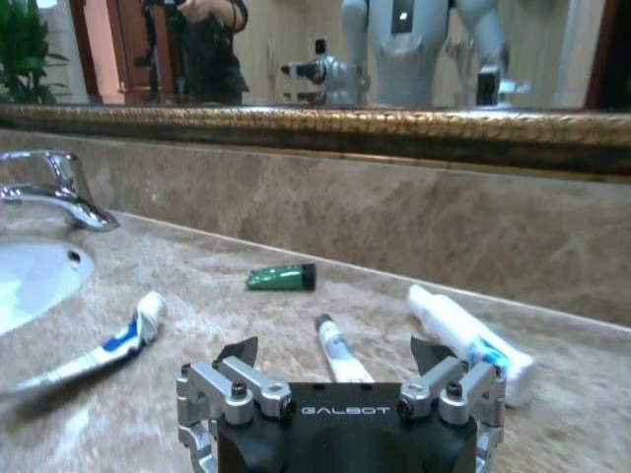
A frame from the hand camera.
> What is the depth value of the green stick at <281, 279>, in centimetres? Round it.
45 centimetres.
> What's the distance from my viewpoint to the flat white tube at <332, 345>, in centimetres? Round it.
33 centimetres.
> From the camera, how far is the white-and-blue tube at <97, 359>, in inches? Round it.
13 inches.
